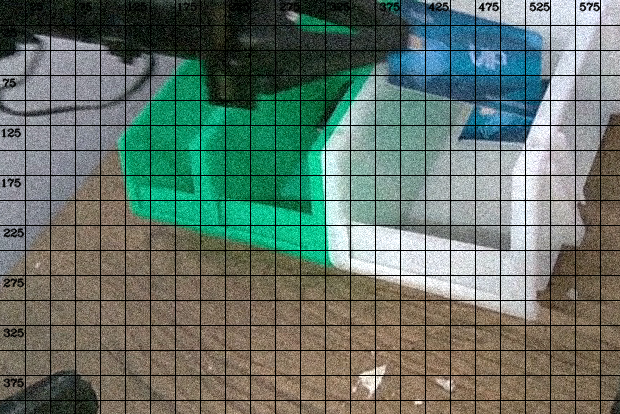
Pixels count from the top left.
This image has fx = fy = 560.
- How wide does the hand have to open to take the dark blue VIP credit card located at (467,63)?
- I'd estimate 0.045m.
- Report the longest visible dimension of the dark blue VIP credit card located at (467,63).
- I'd guess 0.074m.
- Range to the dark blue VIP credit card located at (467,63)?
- Roughly 0.288m from the viewpoint.
